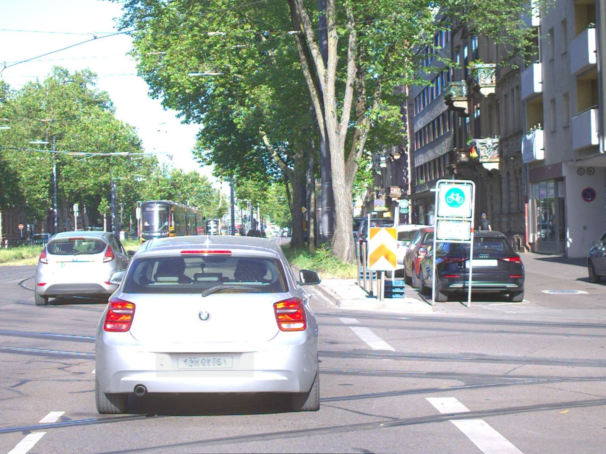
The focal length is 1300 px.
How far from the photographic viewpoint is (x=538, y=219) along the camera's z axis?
5772cm

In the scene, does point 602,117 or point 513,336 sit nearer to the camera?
point 513,336

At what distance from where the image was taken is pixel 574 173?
50.8m

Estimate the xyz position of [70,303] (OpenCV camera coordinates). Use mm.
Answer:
(-4541, 1486, 25264)

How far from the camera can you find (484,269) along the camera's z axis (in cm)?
2538

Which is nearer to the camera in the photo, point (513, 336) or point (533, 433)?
point (533, 433)

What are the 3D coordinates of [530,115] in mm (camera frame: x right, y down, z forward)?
(10481, -5074, 59867)

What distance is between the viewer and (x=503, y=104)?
221 feet

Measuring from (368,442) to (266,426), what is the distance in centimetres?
112

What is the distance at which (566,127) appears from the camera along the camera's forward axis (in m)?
52.6

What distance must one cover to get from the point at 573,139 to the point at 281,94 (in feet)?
39.7

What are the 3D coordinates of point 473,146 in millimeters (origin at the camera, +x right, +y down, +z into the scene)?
(10387, -4893, 79359)

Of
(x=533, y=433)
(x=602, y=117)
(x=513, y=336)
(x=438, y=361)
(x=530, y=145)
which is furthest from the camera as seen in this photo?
(x=530, y=145)

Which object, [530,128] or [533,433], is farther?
[530,128]

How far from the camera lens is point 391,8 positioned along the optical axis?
1372 inches

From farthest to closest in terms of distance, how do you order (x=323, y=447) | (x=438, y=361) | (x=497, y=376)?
(x=438, y=361)
(x=497, y=376)
(x=323, y=447)

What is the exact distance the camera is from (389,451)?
860cm

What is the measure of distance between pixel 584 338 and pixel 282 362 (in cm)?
862

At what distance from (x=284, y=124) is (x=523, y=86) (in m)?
11.3

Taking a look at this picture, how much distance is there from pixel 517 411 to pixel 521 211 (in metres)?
54.3

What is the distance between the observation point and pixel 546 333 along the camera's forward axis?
17.9 metres

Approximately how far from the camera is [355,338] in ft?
56.6

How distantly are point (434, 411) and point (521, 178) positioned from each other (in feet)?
171
